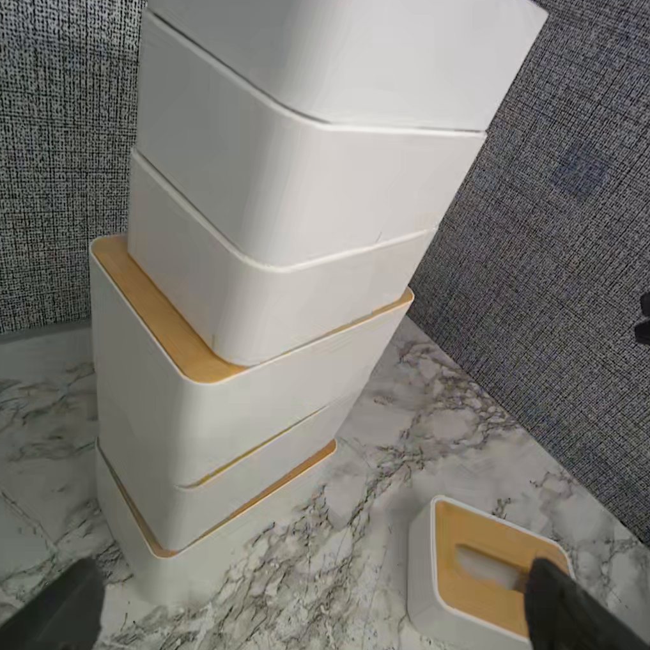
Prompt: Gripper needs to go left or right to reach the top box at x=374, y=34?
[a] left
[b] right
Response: b

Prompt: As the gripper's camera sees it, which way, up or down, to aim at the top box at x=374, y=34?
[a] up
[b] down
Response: a

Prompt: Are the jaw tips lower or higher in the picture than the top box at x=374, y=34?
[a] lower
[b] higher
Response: a

